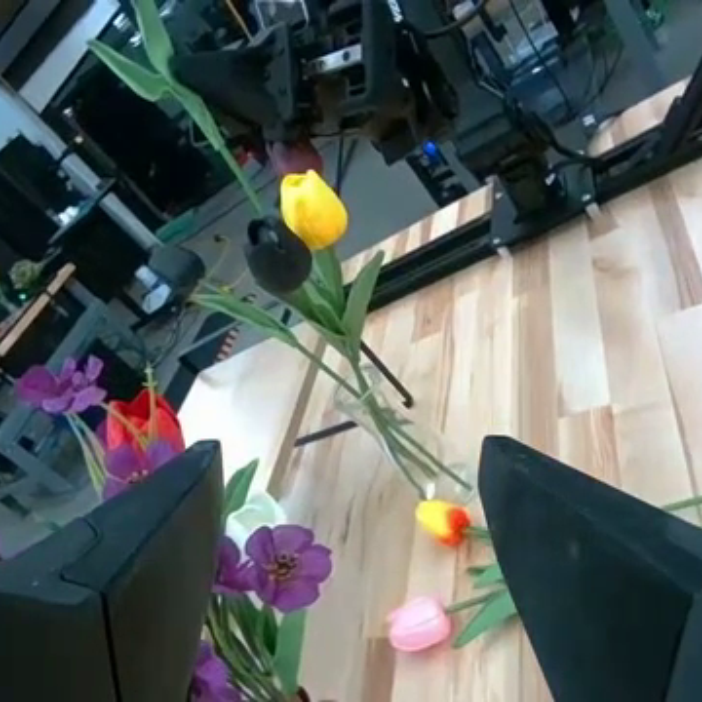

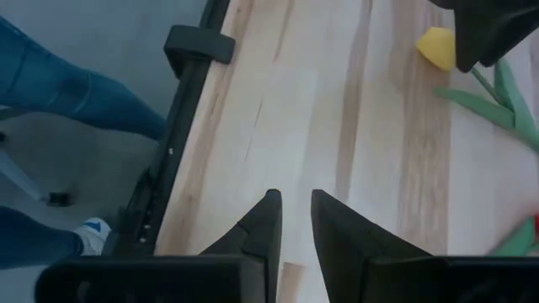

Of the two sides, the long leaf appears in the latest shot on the right.
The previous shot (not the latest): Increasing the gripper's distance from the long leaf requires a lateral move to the right.
